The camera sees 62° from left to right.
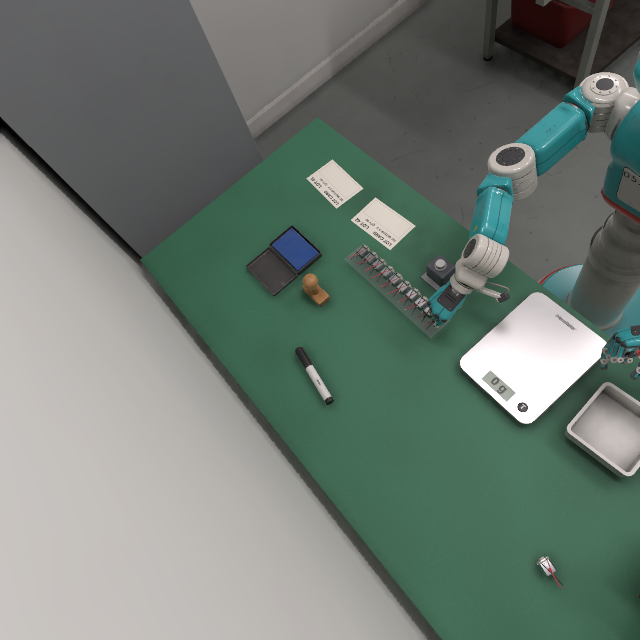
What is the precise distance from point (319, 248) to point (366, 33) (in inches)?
70.93

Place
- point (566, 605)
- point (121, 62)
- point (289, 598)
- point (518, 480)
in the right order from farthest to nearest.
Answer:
point (121, 62) → point (518, 480) → point (566, 605) → point (289, 598)

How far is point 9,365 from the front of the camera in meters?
0.282

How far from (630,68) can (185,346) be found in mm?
2231

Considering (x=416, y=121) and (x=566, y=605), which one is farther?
(x=416, y=121)

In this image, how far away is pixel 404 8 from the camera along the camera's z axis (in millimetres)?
2560

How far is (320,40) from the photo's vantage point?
238.3cm

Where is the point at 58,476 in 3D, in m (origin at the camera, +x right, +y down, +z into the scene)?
(-0.119, 0.071, 0.240)

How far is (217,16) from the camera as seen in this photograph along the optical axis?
6.566 feet

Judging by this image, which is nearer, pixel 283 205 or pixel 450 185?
pixel 283 205

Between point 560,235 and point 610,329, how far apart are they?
1.611ft

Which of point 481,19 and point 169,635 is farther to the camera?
point 481,19

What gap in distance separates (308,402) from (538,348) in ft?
1.459

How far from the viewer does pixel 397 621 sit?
29.15 inches

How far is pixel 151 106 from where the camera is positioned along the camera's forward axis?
1.126 m

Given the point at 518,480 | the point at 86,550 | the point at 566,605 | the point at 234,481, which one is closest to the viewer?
the point at 86,550

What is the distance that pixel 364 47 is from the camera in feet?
8.400

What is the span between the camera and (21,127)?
98.7 centimetres

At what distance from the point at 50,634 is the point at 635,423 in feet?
3.150

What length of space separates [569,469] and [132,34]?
1.120 metres

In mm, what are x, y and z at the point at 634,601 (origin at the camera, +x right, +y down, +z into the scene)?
(475, 425, 796)

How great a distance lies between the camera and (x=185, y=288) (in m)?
1.225

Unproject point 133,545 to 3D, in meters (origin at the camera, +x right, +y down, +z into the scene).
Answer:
(-0.089, 0.108, 0.253)
